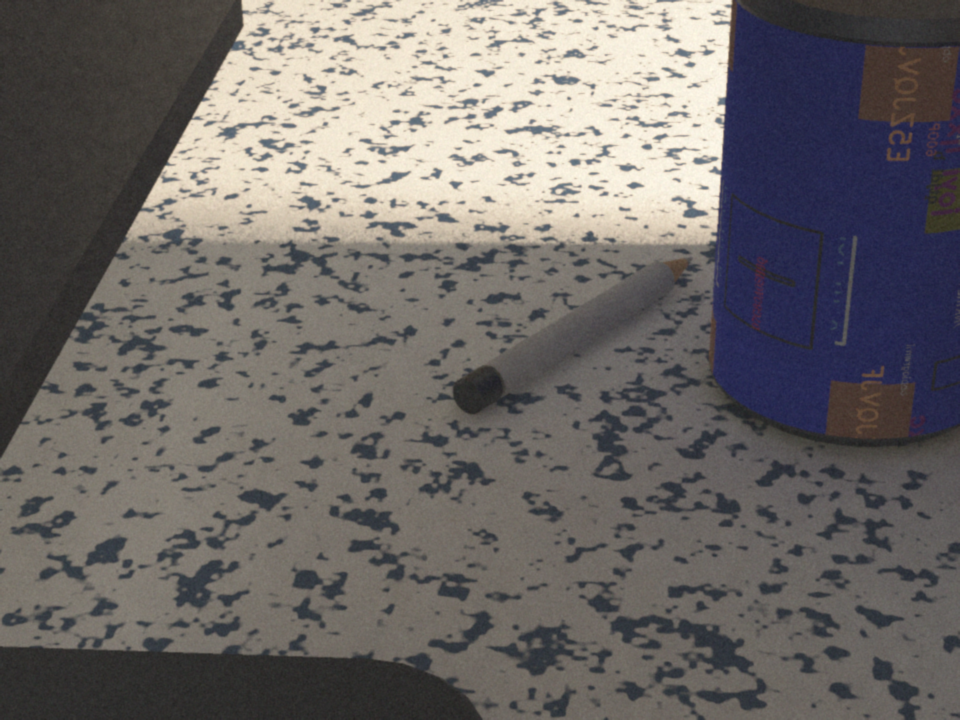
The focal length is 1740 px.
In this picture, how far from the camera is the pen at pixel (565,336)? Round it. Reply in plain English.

The z-distance from the camera to the pen at pixel (565,336) is 47 cm.

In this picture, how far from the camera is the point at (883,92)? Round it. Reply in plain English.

The z-distance from the camera to the point at (883,92) is 39 cm.

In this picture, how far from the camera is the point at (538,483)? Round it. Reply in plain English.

The z-distance from the camera to the point at (538,483) is 42 cm.

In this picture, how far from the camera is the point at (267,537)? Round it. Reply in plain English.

The z-distance from the camera to the point at (267,537) is 40 cm.

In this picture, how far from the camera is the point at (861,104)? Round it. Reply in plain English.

The z-distance from the camera to the point at (861,104) is 39 cm.

